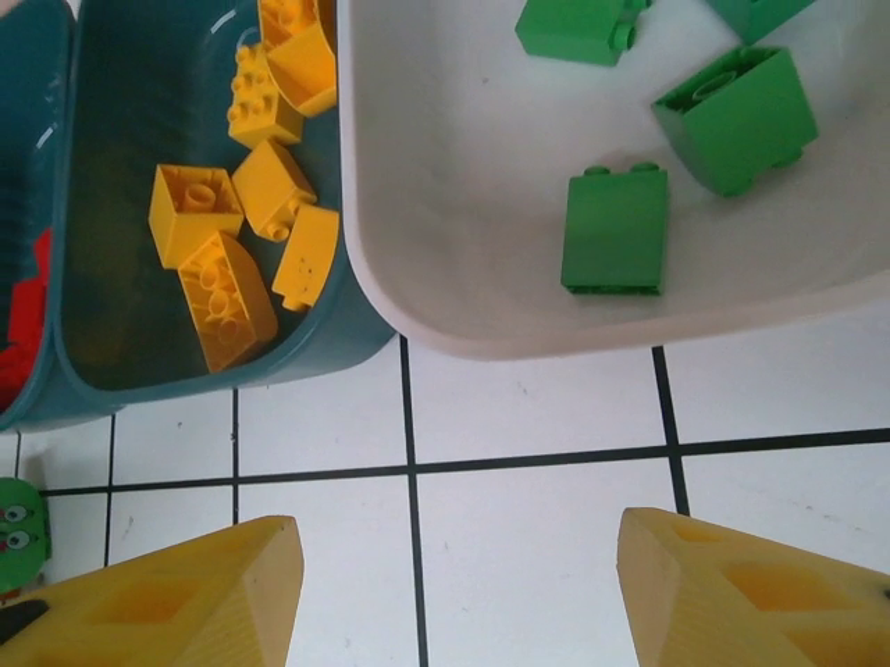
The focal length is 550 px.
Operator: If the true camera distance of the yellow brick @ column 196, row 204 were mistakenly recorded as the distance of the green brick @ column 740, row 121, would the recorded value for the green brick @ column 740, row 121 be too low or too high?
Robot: too high
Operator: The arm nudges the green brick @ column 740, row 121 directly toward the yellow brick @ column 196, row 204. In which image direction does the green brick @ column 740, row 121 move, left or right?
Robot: left
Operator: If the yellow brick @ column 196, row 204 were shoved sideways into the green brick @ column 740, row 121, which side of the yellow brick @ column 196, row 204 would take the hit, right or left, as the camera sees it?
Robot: right
